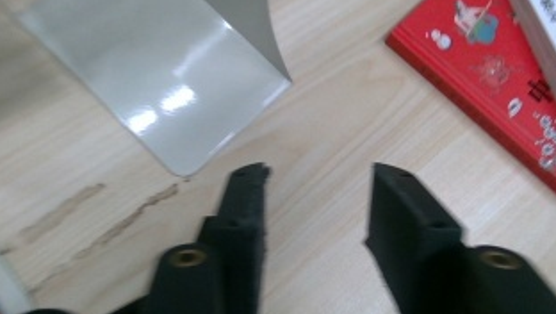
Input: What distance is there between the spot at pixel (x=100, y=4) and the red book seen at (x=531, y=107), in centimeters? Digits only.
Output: 26.2
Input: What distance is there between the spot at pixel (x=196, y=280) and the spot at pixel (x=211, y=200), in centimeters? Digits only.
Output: 14.2
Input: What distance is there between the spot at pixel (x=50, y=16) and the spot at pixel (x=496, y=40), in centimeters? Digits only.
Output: 26.6
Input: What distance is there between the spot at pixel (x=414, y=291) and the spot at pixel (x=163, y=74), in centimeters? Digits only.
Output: 18.7
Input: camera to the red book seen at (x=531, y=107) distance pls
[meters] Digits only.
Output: 0.228
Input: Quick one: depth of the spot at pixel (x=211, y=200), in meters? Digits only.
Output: 0.204
